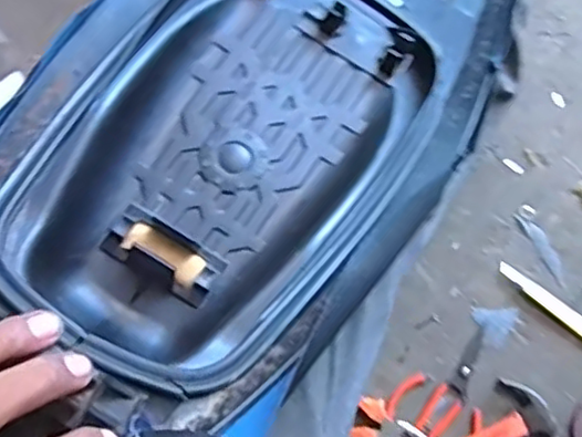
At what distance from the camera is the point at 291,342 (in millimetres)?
407

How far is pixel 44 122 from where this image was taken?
43.0 cm

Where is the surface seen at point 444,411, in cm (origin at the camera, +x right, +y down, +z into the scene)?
(17.7, 22.1, 80.0)

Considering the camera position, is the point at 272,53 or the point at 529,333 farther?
the point at 529,333

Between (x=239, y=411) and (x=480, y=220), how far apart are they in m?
0.524

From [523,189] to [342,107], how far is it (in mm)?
393

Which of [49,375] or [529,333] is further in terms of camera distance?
[529,333]

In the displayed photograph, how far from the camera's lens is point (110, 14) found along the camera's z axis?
0.486 m

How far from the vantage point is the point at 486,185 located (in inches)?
32.42

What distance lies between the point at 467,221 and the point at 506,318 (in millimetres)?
122

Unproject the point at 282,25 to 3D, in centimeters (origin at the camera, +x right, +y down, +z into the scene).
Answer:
(-0.6, -14.7, 52.7)

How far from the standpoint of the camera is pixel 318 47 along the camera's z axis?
52.5cm

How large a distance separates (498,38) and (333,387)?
0.330 m

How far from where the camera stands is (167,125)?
0.489 m

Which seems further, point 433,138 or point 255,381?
point 433,138

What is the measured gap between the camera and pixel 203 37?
50.2 cm

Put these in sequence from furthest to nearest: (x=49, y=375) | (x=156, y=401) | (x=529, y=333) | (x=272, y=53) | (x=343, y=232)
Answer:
(x=529, y=333), (x=272, y=53), (x=343, y=232), (x=156, y=401), (x=49, y=375)

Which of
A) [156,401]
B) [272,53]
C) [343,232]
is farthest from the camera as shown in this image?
[272,53]

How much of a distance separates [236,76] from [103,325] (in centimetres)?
19.3

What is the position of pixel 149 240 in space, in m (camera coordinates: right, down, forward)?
(-0.090, 0.014, 0.466)

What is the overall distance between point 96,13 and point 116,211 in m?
0.135

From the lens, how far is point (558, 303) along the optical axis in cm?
79.6

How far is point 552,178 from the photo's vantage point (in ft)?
2.669
